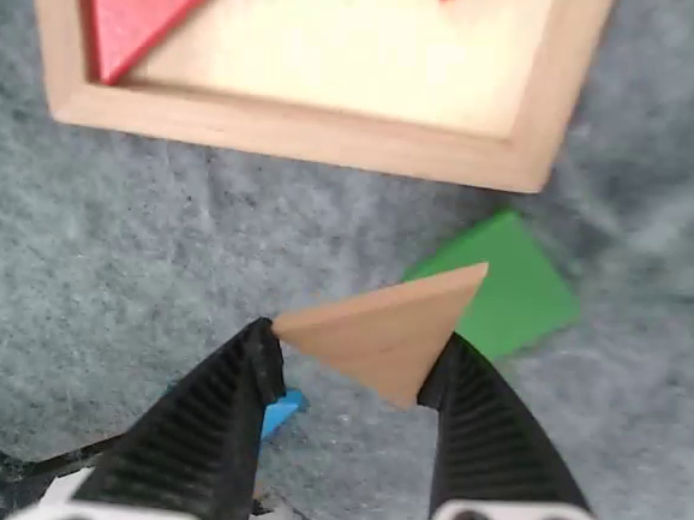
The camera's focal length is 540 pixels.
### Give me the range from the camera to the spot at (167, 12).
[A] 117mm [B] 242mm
A

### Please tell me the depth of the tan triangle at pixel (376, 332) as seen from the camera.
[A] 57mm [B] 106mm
B

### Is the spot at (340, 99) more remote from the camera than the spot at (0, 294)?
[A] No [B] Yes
A

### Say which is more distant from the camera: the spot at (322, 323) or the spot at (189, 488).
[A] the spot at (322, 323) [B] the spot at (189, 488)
A

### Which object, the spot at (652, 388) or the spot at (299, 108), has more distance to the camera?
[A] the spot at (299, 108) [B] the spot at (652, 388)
B

